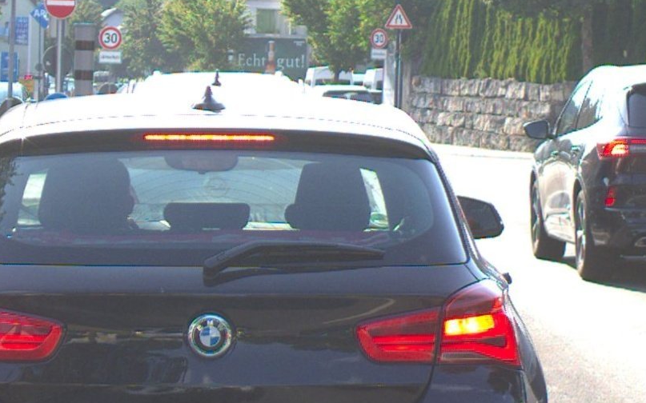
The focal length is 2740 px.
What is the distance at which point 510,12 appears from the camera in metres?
77.4

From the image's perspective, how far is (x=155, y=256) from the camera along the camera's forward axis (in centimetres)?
659

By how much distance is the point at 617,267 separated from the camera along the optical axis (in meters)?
20.5

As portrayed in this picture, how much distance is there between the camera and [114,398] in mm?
6487

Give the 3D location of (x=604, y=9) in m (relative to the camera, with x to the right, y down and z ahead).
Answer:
(6.58, -4.47, 64.26)

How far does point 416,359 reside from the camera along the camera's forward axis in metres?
6.63

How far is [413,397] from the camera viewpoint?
6.52 meters

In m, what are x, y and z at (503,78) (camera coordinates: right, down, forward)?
(4.98, -3.39, 76.17)

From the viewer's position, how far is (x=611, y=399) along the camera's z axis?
13.0 meters

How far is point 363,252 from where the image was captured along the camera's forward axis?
7.03m

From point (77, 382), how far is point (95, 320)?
7.4 inches

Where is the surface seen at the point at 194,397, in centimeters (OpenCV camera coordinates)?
(-30, 46, 647)

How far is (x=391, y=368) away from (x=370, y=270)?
252mm

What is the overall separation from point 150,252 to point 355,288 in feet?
2.24

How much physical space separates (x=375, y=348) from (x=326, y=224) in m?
0.67

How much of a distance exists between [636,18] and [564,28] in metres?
3.84

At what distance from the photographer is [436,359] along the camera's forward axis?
664cm
